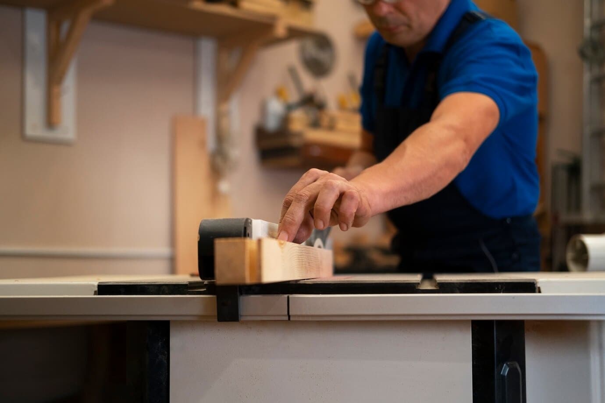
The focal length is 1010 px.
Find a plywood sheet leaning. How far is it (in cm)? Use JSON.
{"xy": [192, 190], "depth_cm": 427.2}
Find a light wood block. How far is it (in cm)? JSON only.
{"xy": [268, 261], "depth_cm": 177.4}
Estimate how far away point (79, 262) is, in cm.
388.6
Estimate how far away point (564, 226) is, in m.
5.131
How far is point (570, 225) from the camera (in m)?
5.103
